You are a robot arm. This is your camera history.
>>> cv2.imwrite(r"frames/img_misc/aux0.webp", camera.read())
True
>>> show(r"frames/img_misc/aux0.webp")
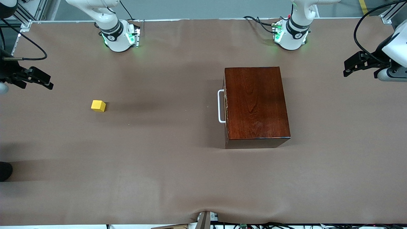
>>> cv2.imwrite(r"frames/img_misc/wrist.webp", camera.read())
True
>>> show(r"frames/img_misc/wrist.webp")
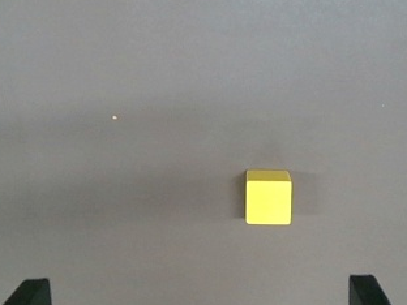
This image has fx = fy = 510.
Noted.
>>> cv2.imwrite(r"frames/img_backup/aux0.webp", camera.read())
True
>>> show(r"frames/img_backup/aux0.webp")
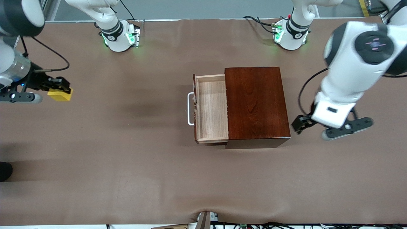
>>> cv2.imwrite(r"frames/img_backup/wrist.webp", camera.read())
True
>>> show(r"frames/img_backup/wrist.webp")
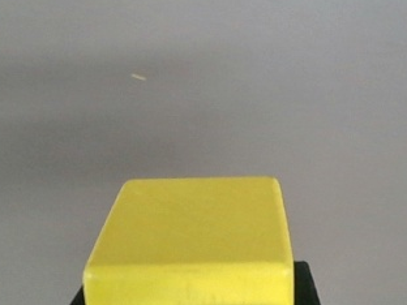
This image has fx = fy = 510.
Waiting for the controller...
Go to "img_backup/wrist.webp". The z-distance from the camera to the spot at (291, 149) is 0.545m.
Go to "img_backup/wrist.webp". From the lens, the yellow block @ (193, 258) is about 0.120m away.
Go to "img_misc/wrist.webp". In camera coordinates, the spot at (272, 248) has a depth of 0.624m.
